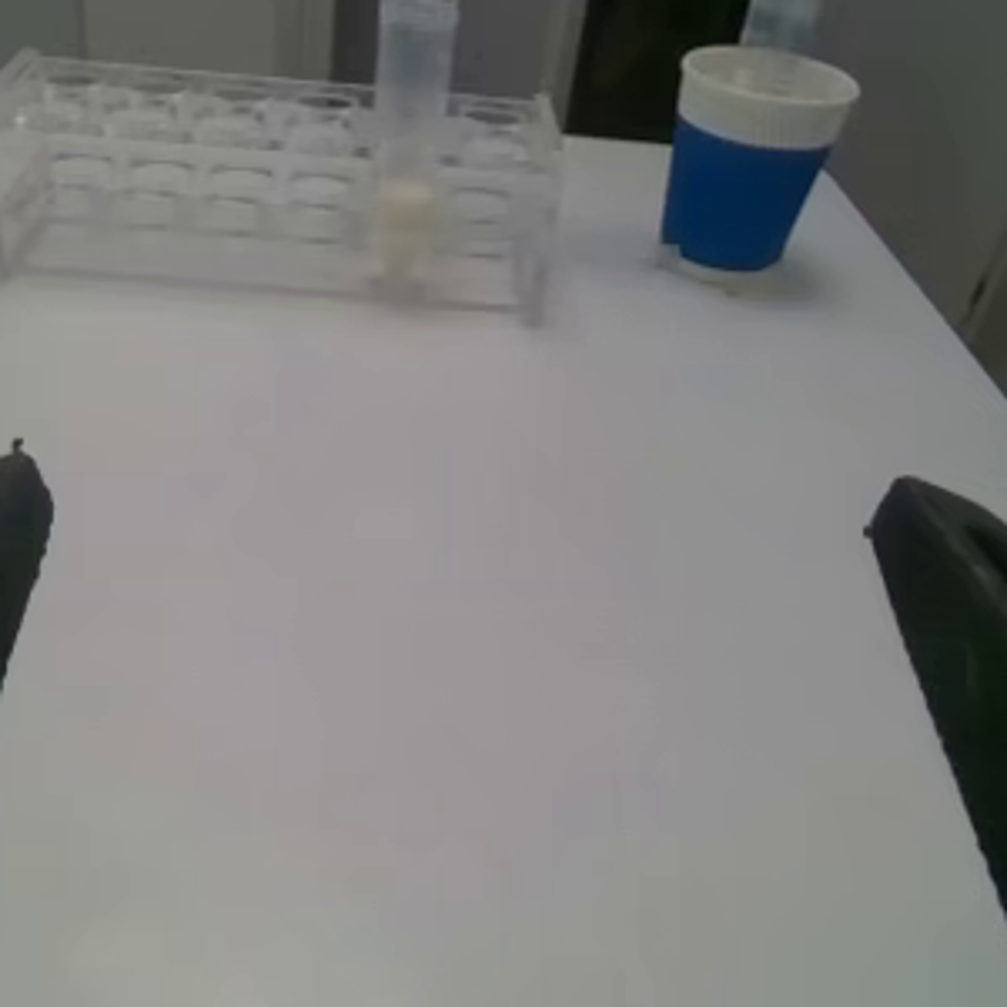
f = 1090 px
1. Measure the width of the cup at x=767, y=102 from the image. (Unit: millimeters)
61 mm
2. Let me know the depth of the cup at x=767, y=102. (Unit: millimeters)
454 mm
